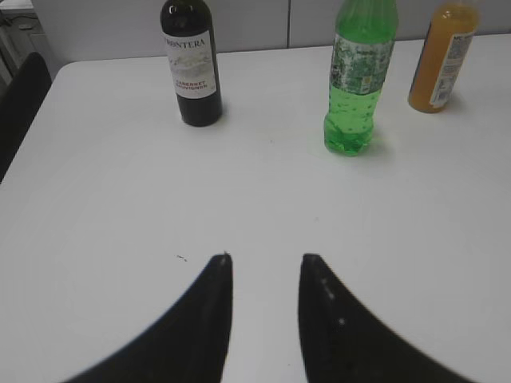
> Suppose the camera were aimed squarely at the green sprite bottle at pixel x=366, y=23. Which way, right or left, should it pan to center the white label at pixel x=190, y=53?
Left
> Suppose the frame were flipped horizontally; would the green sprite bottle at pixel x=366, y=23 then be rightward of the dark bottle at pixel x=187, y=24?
No
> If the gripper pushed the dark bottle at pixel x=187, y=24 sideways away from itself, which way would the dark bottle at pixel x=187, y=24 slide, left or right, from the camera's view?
Left
